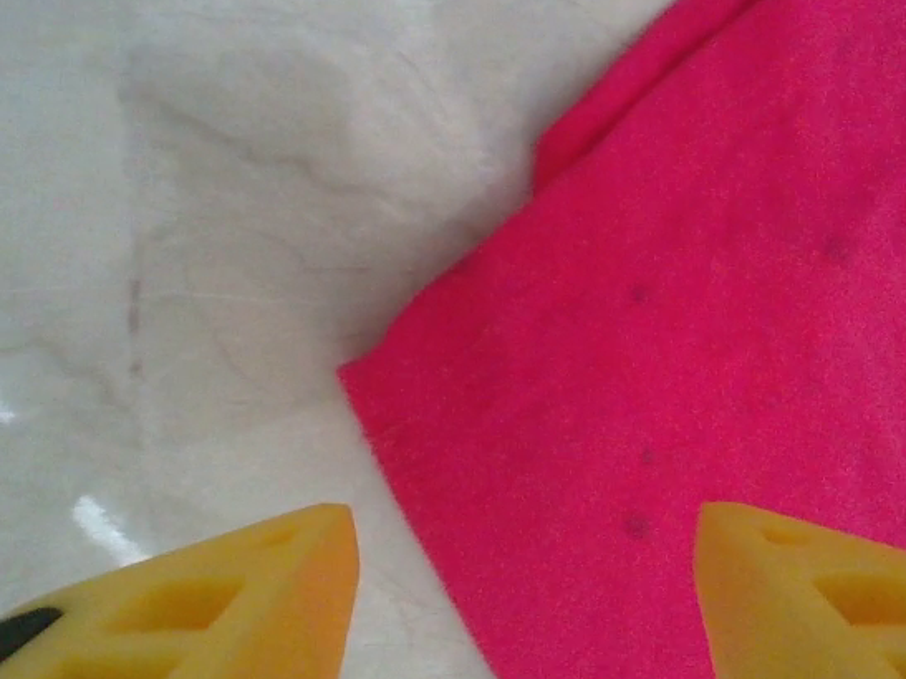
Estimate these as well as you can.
tool tip to the t-shirt located at (746, 307), distance please
(Unit: inches)
3.5 inches

